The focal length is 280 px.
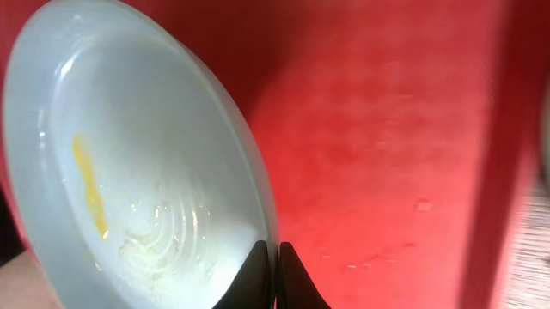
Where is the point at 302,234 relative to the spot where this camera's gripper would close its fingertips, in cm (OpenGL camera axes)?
(2.0, -1.8, -8.6)

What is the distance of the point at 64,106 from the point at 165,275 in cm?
10.4

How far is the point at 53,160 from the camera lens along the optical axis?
154 mm

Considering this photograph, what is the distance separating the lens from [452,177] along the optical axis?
140 mm

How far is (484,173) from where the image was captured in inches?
5.25

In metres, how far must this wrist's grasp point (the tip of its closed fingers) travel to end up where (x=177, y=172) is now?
0.066

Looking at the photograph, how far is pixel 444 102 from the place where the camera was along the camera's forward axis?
134 millimetres

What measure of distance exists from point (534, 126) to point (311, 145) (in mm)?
102

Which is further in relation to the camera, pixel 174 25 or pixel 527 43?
pixel 174 25

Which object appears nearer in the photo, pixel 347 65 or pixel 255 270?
pixel 255 270

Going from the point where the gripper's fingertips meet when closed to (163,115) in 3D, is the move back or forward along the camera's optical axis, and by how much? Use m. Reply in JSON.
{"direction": "forward", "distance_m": 0.031}

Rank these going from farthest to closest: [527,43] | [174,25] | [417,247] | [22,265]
[22,265] → [174,25] → [417,247] → [527,43]

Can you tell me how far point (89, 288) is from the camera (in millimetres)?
163

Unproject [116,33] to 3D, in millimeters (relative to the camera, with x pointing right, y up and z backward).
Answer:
(-66, 51, -117)

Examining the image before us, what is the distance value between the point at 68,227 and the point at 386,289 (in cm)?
19.4

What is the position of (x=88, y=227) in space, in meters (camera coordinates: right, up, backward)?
(-0.108, -0.044, -0.162)

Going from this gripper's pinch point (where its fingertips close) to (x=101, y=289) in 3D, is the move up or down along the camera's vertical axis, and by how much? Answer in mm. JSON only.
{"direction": "down", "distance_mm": 46}

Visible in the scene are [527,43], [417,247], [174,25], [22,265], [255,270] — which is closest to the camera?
[255,270]

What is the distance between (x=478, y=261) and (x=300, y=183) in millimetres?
102

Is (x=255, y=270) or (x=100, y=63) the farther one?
(x=100, y=63)

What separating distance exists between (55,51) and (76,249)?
0.367 feet

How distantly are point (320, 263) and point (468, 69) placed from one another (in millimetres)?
137

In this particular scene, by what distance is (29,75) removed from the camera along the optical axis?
13.6 cm

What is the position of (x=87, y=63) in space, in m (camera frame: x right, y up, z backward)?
(-0.086, 0.042, -0.129)

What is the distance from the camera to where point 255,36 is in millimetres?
158

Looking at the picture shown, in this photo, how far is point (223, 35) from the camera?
0.543 ft

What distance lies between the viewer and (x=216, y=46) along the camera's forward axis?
0.169 m
